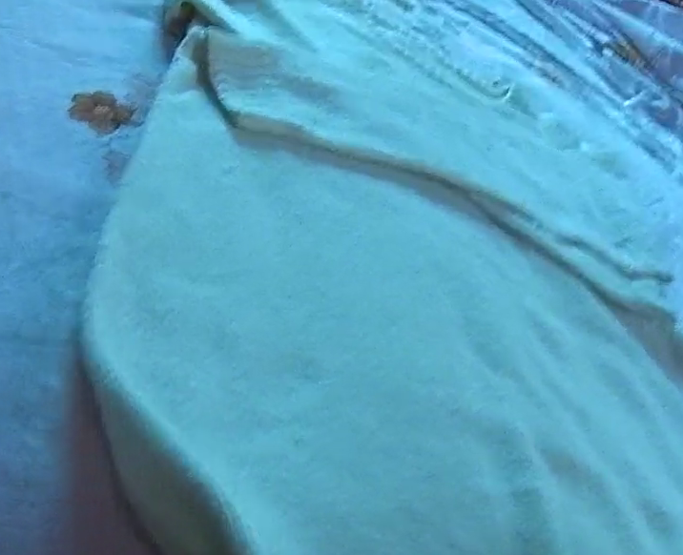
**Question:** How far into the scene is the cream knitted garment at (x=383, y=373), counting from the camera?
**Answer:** 26.0 centimeters from the camera.

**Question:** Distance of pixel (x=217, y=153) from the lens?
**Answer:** About 30.4 centimeters.

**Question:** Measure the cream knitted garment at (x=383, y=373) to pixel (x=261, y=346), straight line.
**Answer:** Approximately 5.0 centimeters.

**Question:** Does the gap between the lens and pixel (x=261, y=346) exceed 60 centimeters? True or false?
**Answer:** False.

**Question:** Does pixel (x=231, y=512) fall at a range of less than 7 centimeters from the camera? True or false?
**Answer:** False.

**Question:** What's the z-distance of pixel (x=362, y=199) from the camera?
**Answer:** Estimated at 34.1 centimeters.

